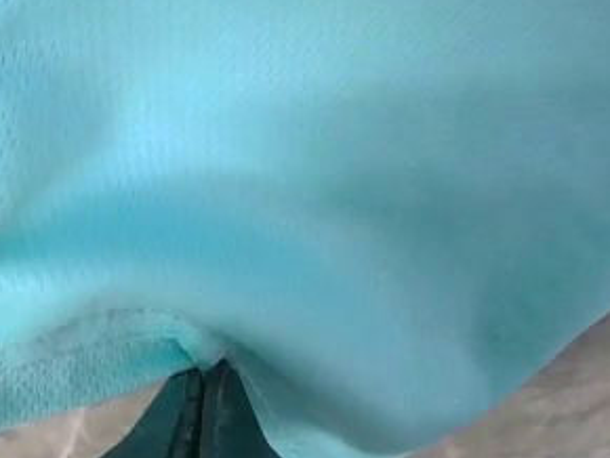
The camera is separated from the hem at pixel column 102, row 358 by 136 mm.
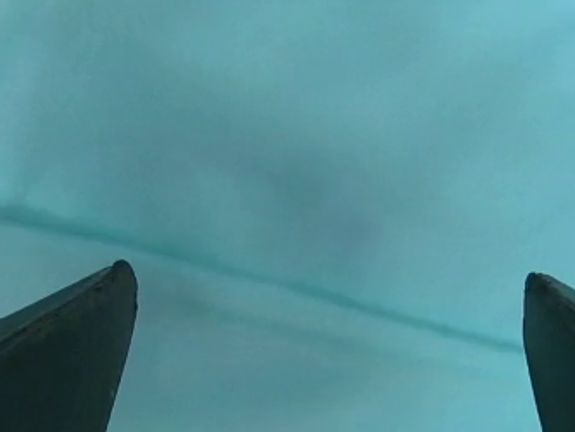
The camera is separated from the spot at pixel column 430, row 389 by 274 mm.
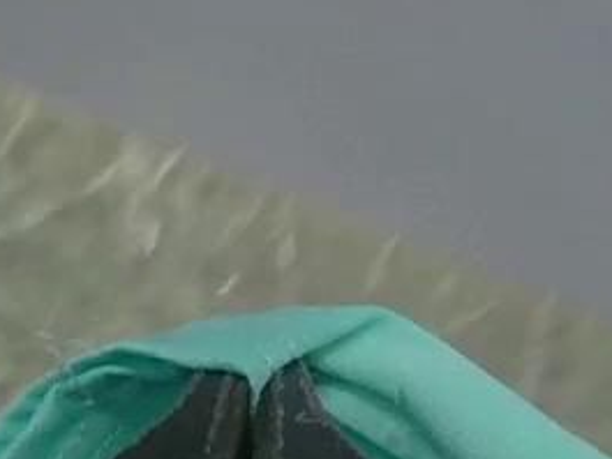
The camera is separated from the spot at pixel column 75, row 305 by 548 mm.
